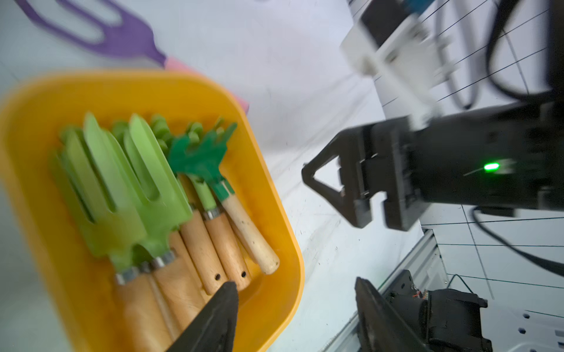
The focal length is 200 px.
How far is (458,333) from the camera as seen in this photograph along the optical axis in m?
0.266

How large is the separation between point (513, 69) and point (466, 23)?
13.6cm

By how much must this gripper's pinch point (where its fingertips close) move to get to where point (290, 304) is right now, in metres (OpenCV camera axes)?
(0.003, 0.068, 0.097)

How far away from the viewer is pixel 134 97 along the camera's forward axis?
0.159 metres

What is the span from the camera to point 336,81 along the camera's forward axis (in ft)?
1.466

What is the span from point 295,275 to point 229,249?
7.3 centimetres

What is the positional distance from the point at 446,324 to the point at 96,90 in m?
0.465

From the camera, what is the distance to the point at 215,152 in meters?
0.205

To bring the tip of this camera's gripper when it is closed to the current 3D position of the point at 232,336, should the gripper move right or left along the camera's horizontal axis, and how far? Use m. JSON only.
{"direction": "left", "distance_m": 0.024}

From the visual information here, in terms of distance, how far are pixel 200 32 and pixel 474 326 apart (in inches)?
20.73

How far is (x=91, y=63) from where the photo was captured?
0.625 feet

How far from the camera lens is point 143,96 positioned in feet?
0.532

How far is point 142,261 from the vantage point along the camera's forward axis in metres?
0.168

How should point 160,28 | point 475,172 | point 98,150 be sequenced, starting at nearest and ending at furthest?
point 475,172 < point 98,150 < point 160,28

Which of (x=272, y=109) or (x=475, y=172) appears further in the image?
(x=272, y=109)

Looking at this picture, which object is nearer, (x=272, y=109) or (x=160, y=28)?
(x=160, y=28)

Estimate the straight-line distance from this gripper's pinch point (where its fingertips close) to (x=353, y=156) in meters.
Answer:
0.088

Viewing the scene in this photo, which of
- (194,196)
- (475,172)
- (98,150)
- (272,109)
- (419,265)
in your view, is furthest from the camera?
(419,265)

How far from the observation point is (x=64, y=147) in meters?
0.147

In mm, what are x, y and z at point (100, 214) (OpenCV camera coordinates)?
(-142, 28, 149)

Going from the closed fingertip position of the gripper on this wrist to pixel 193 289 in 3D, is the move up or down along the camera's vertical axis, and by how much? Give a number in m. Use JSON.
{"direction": "down", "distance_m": 0.049}

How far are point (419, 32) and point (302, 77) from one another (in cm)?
27.9

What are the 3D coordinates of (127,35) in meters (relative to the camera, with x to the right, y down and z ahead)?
(-0.173, -0.142, 0.213)

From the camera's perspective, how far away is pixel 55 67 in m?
0.175

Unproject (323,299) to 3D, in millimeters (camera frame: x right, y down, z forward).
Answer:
(56, 181, 307)

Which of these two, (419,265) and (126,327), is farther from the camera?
(419,265)

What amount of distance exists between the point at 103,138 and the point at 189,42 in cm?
17.3
